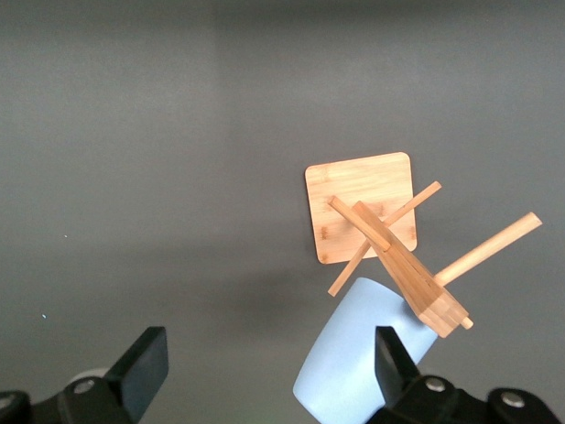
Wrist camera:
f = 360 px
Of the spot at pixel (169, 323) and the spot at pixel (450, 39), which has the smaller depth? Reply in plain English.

Between the spot at pixel (169, 323) and the spot at pixel (450, 39), the one more in the foreground is the spot at pixel (450, 39).

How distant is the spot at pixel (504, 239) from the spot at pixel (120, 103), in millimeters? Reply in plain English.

Going straight from the spot at pixel (120, 103) to the spot at pixel (504, 239) covers 536 millimeters.

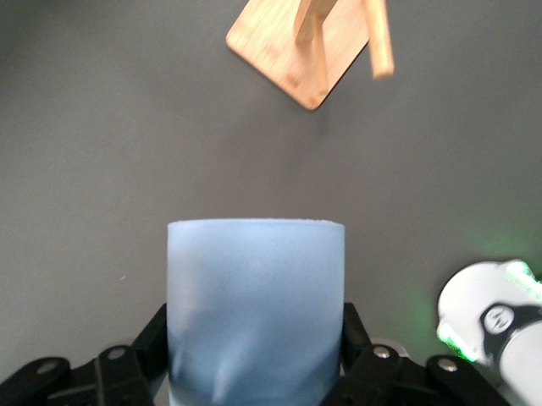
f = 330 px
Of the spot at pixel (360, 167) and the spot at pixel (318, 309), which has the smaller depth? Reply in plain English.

Between the spot at pixel (360, 167) and the spot at pixel (318, 309), the one more in the foreground is the spot at pixel (318, 309).

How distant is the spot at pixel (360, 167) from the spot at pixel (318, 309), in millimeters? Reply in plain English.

Going straight from the spot at pixel (318, 309) to the spot at pixel (360, 167) covers 422 millimeters.

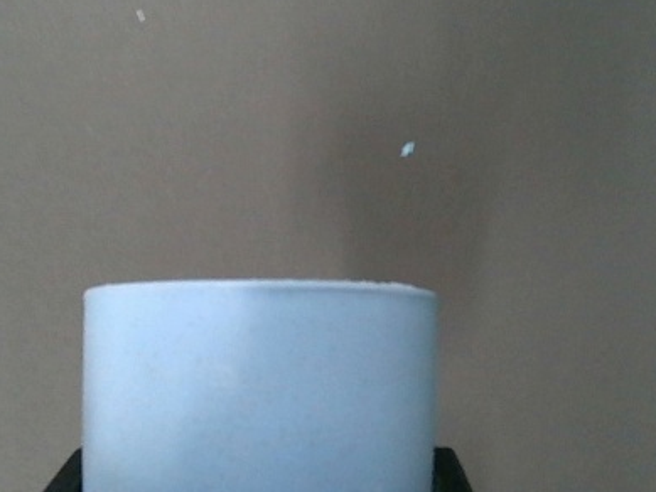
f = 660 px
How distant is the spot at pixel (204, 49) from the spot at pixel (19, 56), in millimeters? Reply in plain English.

Going straight from the spot at pixel (19, 56) to the spot at pixel (204, 49) covers 96 millimeters.

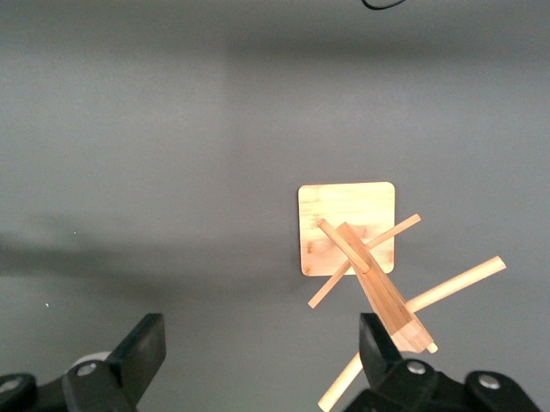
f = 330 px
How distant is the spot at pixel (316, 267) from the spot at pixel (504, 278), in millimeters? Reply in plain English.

Going straight from the spot at pixel (504, 278) to the spot at pixel (316, 267) covers 331 millimeters.

